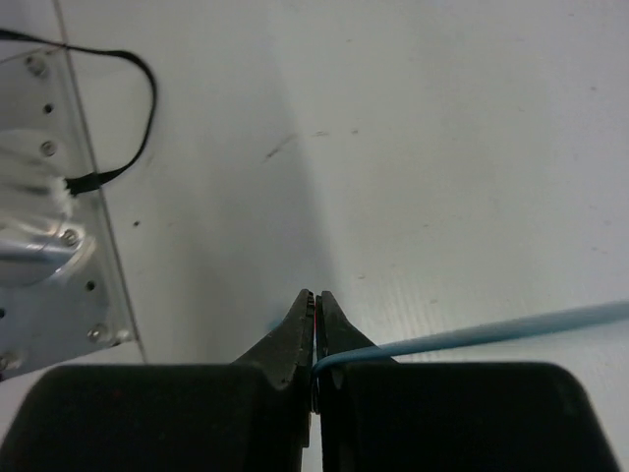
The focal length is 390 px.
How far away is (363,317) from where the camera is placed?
237 millimetres

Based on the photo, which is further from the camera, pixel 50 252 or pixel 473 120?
pixel 473 120

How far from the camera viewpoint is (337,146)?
0.25m

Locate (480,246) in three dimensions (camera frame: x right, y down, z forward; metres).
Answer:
(0.099, 0.005, 0.238)

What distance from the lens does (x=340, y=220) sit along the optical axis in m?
0.24

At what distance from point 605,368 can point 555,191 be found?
11.0 centimetres

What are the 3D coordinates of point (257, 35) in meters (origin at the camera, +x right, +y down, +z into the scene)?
(-0.041, -0.135, 0.256)

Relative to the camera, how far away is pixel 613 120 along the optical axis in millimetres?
240

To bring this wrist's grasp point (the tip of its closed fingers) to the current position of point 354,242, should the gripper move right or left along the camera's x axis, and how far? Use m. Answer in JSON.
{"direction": "right", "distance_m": 0.024}

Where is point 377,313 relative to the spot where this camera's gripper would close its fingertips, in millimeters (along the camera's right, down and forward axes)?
(38, 22, 88)

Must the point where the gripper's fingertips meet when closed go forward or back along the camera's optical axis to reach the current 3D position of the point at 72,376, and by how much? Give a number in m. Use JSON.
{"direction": "back", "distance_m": 0.115}

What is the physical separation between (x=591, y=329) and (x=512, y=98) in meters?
0.15

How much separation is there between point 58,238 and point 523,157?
0.29 m

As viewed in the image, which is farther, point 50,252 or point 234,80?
point 234,80

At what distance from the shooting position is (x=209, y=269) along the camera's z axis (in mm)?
244

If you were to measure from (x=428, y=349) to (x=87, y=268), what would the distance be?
21.5 cm

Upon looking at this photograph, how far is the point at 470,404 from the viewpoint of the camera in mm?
32

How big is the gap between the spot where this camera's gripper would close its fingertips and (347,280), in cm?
9.3

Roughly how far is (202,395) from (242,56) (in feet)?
0.86

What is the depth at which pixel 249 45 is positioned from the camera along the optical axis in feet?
0.84

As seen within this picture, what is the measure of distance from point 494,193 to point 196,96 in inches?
7.97

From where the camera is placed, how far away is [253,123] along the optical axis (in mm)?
251

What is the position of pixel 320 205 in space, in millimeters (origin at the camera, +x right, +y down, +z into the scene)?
(1, -21, 245)

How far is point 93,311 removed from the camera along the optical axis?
0.771 feet
